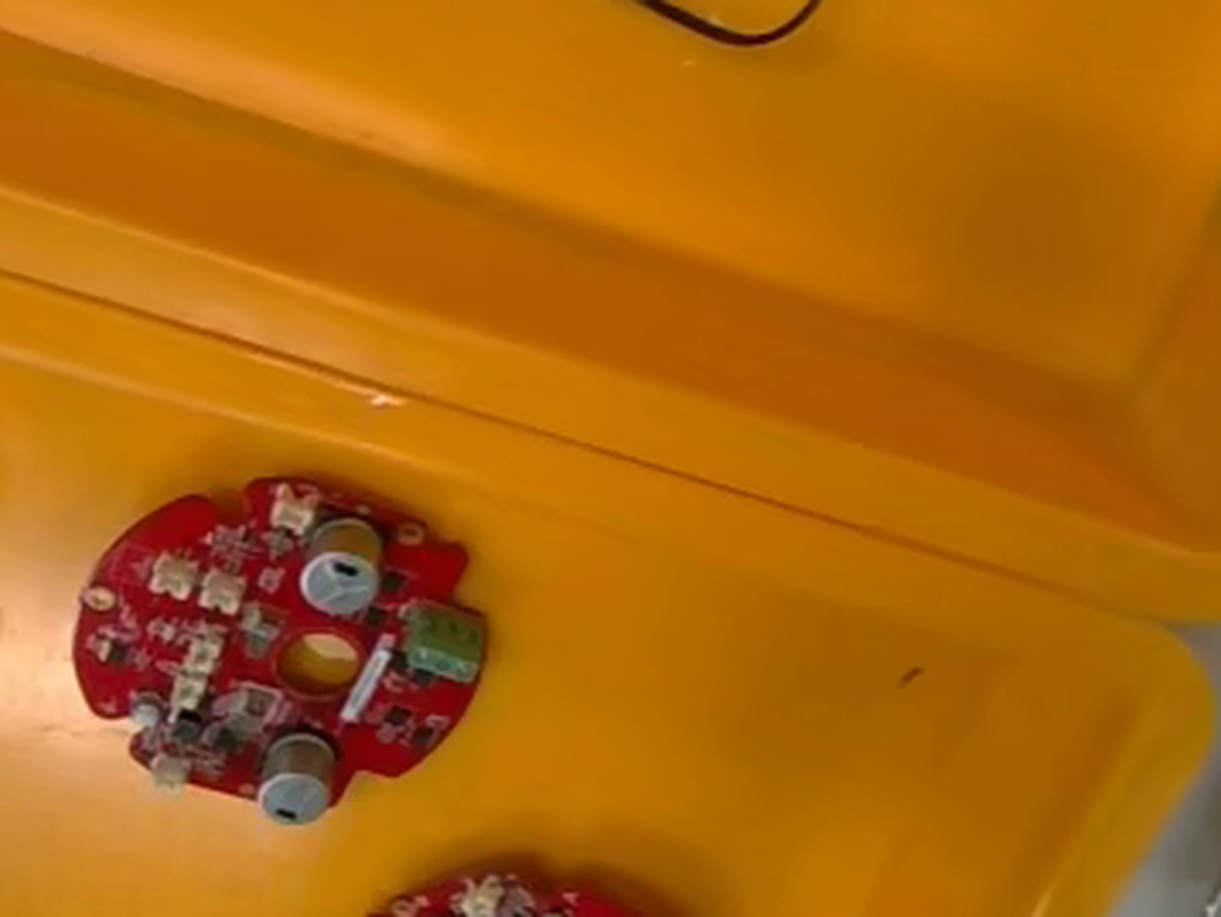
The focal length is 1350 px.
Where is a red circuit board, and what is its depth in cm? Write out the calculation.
Pixel: (202, 628)
Endpoints: (76, 637), (482, 637)
Apparent size = 482 - 76 = 406 px
Actual size ≈ 9.1 cm
Depth = focal length * actual size / apparent size = 1350 * 9.1 / 406 = 30.3 cm
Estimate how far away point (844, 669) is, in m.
0.33
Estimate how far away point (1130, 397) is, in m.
0.30
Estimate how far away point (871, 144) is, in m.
0.28
